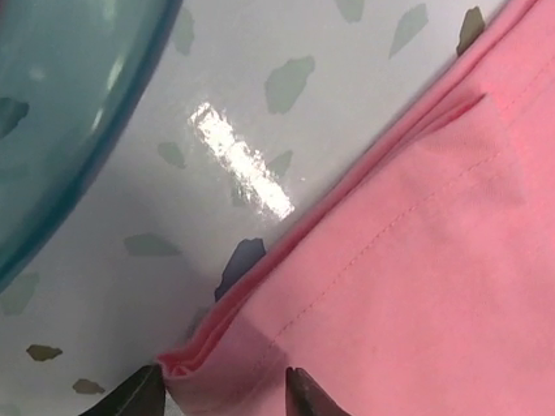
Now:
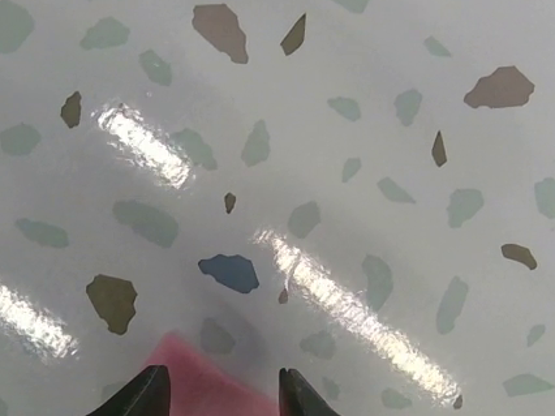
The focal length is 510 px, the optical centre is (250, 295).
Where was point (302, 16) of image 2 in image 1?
out of view
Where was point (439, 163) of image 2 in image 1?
out of view
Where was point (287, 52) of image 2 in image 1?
out of view
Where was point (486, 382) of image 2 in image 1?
out of view
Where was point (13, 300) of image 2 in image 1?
out of view
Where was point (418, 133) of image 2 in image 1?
out of view
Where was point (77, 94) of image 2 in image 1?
out of view
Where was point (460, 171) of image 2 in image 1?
out of view
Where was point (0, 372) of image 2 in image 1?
out of view
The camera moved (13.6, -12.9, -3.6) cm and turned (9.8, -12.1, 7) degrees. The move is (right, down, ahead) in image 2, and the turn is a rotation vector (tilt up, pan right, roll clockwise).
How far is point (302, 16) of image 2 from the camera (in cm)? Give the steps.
Same point in image 1: out of view, so can't triangulate
Depth ≈ 15.2 cm
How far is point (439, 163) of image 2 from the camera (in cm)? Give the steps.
Same point in image 1: out of view, so can't triangulate
Depth ≈ 16.2 cm
